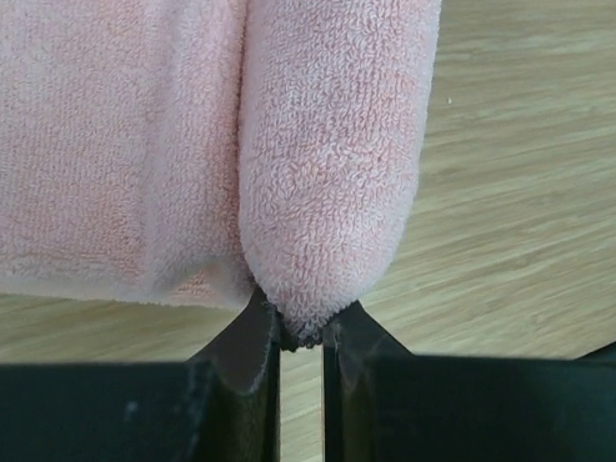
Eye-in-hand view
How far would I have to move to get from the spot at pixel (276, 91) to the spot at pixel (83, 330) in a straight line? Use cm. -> 10.4 cm.
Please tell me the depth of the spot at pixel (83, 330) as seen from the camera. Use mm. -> 166 mm.
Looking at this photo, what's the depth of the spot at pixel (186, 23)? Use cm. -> 15.3 cm.
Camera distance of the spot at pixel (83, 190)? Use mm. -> 155 mm.
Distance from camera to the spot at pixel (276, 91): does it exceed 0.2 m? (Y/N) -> N.
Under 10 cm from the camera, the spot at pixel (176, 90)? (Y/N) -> N.
